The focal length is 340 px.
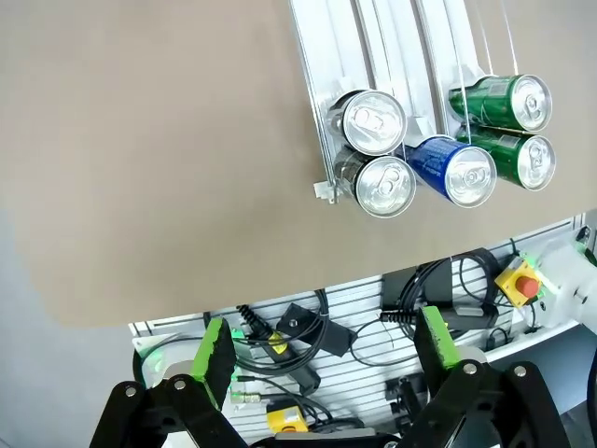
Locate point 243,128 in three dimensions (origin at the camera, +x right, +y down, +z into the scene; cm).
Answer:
(-6.1, -11.2, 36.8)

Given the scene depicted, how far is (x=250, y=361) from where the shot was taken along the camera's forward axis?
2.057ft

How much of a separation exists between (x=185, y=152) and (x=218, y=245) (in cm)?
12.2

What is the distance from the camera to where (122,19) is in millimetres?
311

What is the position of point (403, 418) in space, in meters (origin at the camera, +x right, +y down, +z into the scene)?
(0.262, 0.473, 0.720)

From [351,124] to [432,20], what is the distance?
0.707 ft

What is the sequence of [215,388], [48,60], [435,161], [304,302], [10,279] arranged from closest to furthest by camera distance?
[215,388], [435,161], [48,60], [304,302], [10,279]

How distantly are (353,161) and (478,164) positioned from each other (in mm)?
111

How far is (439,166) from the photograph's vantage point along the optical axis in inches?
10.20

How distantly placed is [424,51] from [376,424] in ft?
2.696

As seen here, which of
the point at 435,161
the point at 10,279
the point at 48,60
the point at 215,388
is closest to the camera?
the point at 215,388

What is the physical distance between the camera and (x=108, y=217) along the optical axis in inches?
15.54

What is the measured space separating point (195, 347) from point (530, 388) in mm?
615

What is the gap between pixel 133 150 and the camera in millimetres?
368

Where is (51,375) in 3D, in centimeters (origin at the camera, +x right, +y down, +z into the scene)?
(-166.0, 99.5, 169.2)

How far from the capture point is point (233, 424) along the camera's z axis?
28.09 inches

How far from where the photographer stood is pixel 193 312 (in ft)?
1.465

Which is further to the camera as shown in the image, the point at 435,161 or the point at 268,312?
the point at 268,312

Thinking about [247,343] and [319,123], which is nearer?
[319,123]

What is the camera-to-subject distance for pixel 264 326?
613 millimetres

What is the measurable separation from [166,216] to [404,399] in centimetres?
52.6

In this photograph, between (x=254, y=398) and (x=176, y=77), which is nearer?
(x=176, y=77)

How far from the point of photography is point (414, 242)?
0.425 metres
